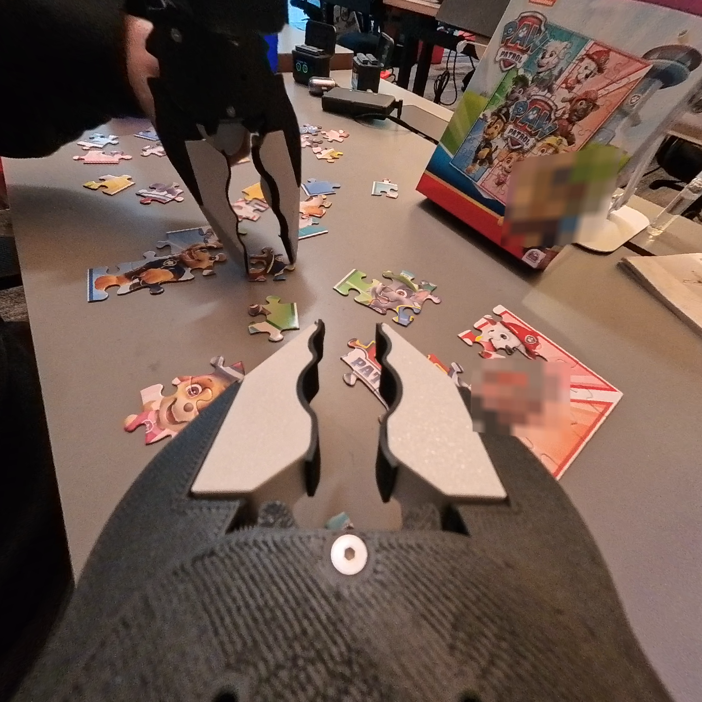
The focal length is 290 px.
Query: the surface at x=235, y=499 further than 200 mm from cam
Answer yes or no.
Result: no
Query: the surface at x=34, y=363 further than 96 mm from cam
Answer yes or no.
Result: yes
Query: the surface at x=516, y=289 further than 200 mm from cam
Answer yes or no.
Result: yes
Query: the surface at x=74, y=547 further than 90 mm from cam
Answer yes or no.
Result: yes
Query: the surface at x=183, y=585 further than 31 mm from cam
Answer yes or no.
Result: yes
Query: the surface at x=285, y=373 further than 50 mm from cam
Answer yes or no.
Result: yes
